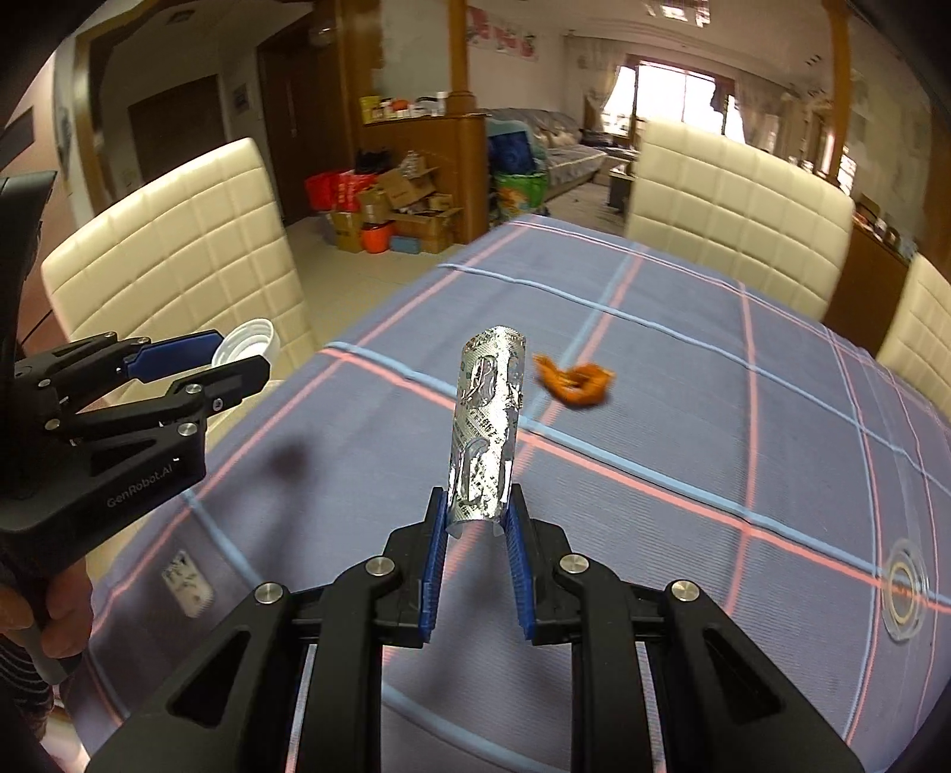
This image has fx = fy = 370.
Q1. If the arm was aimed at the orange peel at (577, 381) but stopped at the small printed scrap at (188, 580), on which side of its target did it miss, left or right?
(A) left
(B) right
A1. A

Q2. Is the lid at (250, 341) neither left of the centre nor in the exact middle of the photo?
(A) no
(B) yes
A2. A

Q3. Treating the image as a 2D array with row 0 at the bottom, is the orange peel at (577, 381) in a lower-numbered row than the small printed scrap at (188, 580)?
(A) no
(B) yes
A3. A

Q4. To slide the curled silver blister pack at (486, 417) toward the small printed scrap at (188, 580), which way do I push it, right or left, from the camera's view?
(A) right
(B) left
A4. B

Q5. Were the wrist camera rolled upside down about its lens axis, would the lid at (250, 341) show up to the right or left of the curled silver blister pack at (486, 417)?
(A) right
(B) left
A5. A

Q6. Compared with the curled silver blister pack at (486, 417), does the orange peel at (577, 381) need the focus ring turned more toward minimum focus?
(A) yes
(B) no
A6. B

